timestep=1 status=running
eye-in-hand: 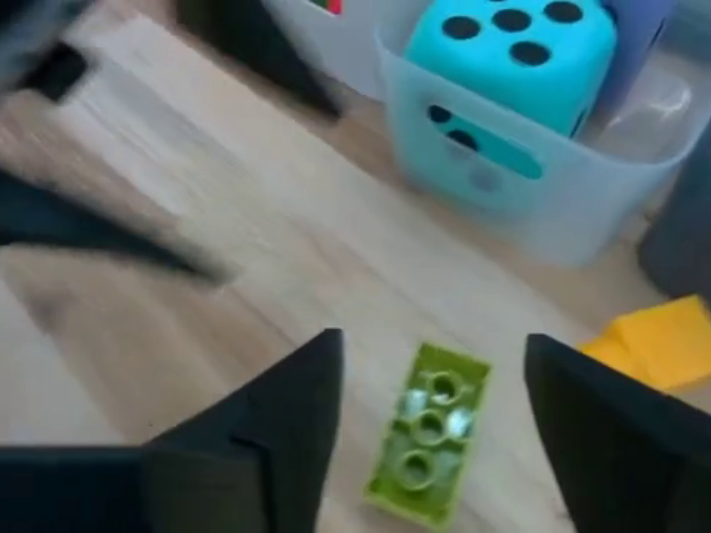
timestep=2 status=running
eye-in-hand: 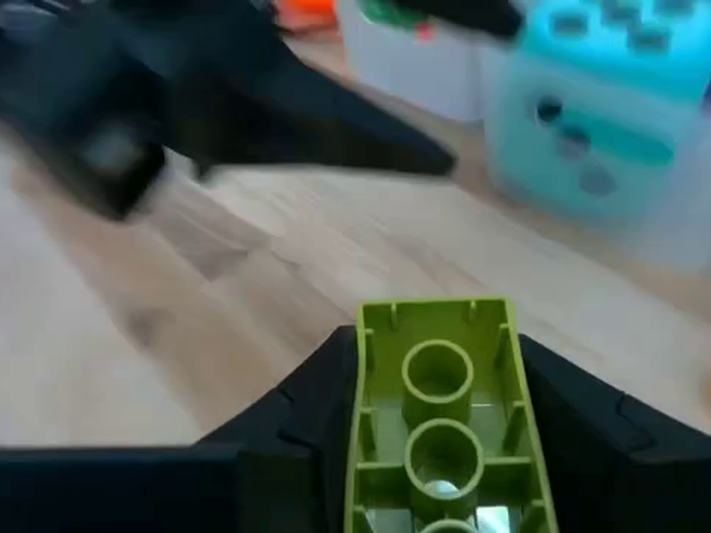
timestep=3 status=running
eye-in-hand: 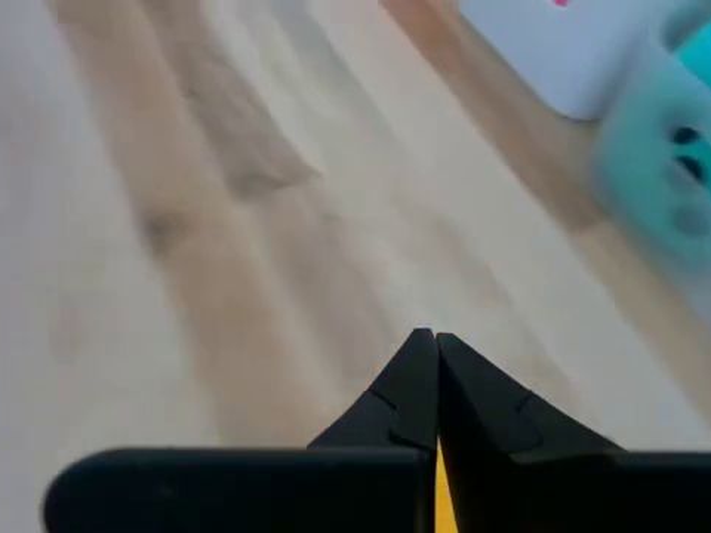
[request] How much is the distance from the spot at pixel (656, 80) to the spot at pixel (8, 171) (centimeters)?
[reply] Best guess: 27.4 cm.
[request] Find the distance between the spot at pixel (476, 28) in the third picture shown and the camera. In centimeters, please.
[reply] About 28.4 cm.
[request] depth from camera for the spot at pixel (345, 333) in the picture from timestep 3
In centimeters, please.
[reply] Estimated at 19.8 cm.
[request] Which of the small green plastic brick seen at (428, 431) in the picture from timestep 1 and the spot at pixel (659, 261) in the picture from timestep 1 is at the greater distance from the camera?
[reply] The spot at pixel (659, 261) in the picture from timestep 1 is deeper.
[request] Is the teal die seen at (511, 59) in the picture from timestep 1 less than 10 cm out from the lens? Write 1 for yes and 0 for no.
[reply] 0
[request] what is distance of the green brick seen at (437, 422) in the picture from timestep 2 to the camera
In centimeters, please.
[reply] Looks like 7.7 cm.
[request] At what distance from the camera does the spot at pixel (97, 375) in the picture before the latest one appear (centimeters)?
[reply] 22.3 cm from the camera.
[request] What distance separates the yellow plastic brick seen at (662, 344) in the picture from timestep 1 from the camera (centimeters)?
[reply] 18.0 cm from the camera.
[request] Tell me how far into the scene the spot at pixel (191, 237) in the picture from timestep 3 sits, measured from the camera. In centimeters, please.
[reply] Maybe 21.4 cm.
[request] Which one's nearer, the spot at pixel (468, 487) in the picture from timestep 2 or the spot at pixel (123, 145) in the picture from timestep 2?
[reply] The nearer one is the spot at pixel (468, 487) in the picture from timestep 2.
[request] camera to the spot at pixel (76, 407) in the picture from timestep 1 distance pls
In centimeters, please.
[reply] 21.7 cm from the camera.
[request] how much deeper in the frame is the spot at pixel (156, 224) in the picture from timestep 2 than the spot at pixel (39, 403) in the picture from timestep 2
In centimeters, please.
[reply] About 6.5 cm further away.
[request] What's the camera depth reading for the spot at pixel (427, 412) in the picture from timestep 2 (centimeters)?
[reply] The depth is 8.4 cm.
